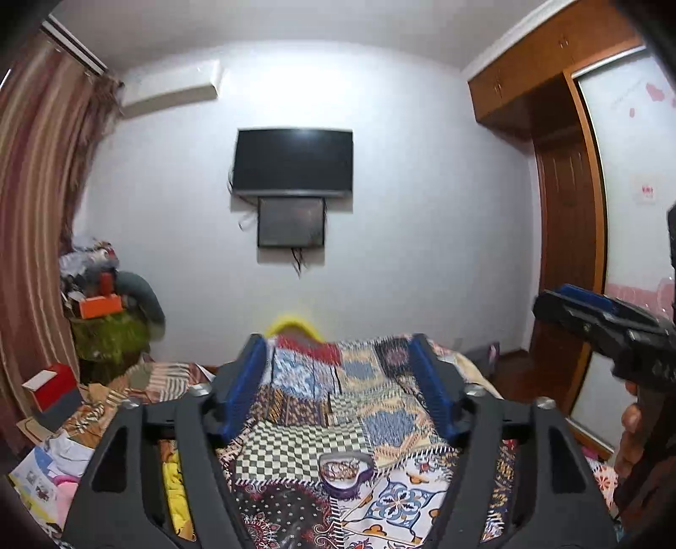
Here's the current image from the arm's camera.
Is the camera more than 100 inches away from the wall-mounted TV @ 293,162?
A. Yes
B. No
B
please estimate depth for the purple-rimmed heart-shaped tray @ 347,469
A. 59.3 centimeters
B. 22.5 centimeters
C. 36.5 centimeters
C
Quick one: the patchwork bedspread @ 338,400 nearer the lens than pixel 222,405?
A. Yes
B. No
B
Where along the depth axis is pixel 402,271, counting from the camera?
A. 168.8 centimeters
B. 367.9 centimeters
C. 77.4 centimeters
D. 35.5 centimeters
A
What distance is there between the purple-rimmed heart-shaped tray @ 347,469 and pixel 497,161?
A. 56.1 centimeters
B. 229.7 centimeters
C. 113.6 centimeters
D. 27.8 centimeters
B
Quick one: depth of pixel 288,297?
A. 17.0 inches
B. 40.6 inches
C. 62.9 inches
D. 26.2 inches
C
